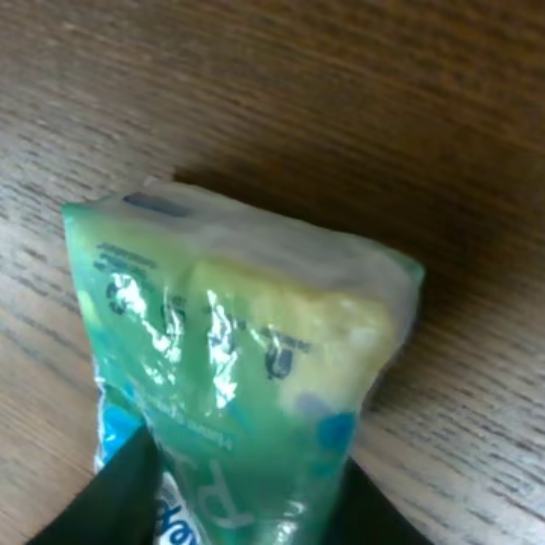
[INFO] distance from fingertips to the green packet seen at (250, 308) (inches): 1.7
